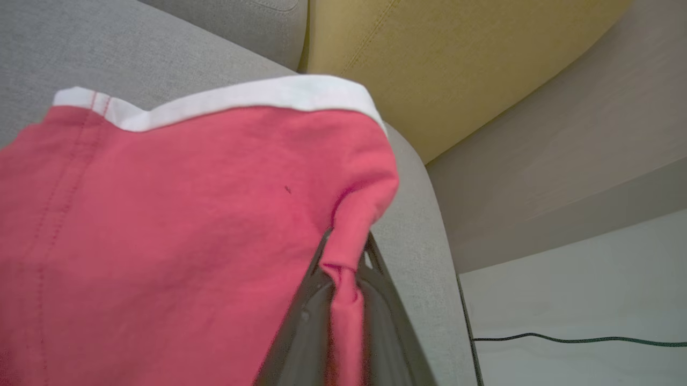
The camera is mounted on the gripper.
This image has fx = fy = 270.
<question>distance from camera to the point at x=532, y=180? Use a full sentence.</question>
<answer>Judging by eye, the point at x=532, y=180 is 42.1 cm from the camera.</answer>
<question>What depth does the camera see the point at x=178, y=298 at? Use a full sentence.</question>
<answer>The point at x=178, y=298 is at a depth of 13.8 cm.</answer>
<question>What's the as-the-crow-flies distance from the point at x=195, y=278 to the point at x=532, y=180? Use a full sentence.</question>
<answer>The estimated distance from the point at x=532, y=180 to the point at x=195, y=278 is 48.3 cm.</answer>
<question>How far from the camera would you say the point at x=195, y=278 is? Use a full sentence.</question>
<answer>The scene depth at the point at x=195, y=278 is 14.3 cm.</answer>
